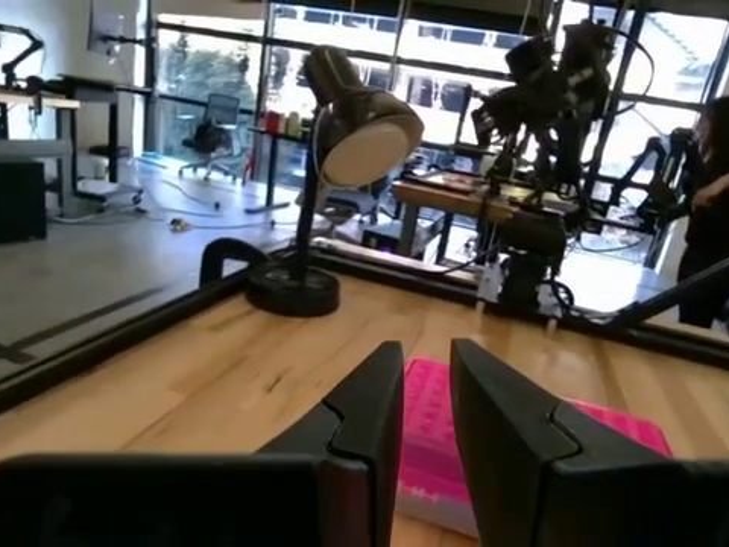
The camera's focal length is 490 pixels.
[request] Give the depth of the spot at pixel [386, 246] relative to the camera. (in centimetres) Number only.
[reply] 272.7
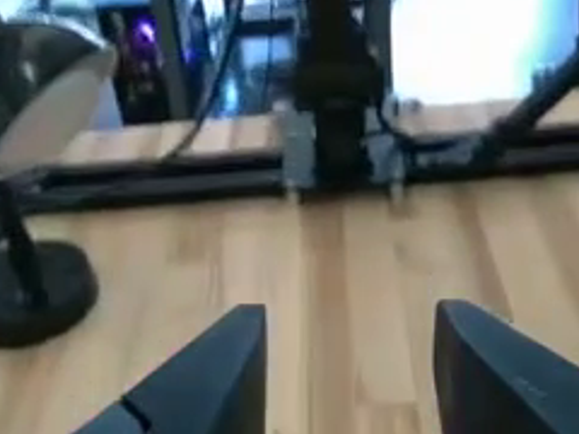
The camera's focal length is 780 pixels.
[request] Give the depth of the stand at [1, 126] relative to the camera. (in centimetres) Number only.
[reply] 52.0
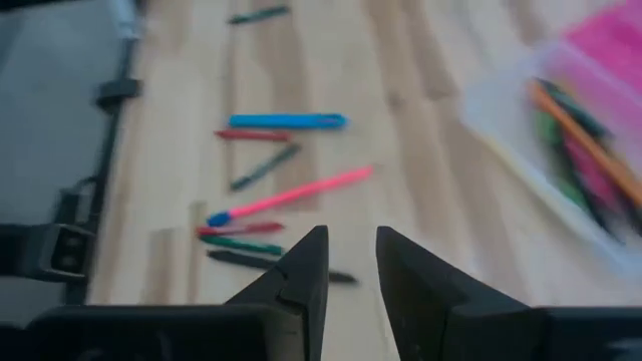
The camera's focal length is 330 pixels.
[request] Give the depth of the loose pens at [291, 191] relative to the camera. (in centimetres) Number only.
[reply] 33.4
